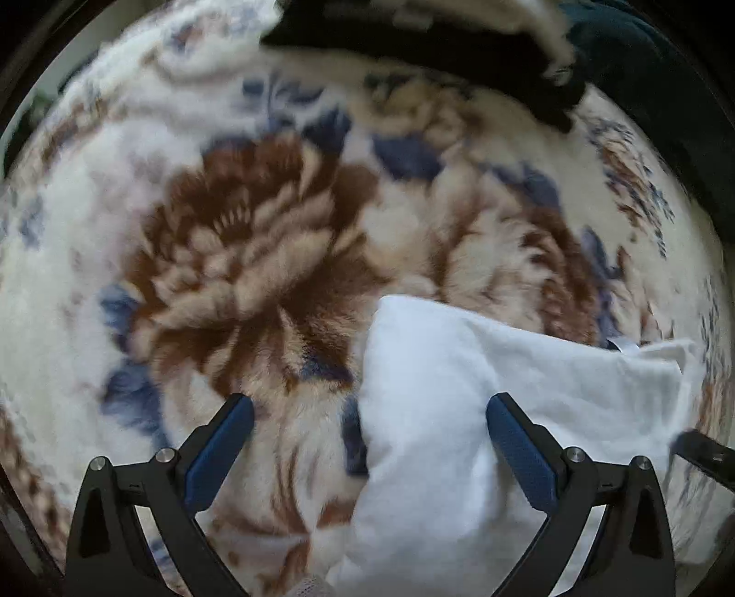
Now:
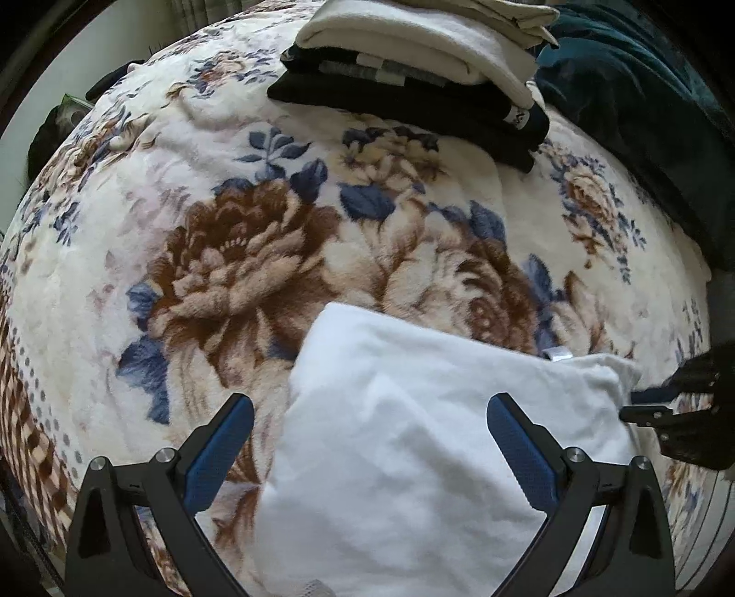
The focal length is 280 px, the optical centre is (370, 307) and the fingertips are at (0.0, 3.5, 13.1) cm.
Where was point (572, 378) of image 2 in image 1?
[645, 375]
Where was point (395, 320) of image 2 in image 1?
[469, 314]
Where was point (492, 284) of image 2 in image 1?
[557, 262]
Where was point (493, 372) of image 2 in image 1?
[580, 376]
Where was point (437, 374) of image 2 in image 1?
[521, 383]
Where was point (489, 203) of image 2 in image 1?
[540, 164]
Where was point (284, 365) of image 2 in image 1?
[327, 387]
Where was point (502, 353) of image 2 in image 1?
[584, 351]
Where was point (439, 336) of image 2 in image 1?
[518, 333]
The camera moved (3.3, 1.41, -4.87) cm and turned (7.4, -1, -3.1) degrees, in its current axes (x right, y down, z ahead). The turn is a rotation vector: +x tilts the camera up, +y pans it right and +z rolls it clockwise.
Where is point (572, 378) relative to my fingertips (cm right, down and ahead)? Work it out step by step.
In image 1: (645, 375)
Lens distortion: too large to triangulate
Estimated depth ≈ 15.0 cm
Right of the camera ≈ 13.7 cm
Down from the camera ≈ 4.8 cm
Offset = (right, down, depth) - fingertips = (13.7, 4.8, 15.0) - (0.0, 3.5, 13.1) = (13.7, 1.3, 1.9) cm
Between the fingers? no
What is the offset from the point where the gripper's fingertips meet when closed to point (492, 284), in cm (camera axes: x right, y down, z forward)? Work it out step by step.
In image 1: (557, 262)
Lens distortion: too large to triangulate
Estimated depth ≈ 20.3 cm
Right of the camera ≈ 9.5 cm
Down from the camera ≈ -1.8 cm
Offset = (right, down, depth) - fingertips = (9.5, -1.8, 20.3) - (0.0, 3.5, 13.1) = (9.5, -5.3, 7.2) cm
Between the fingers? no
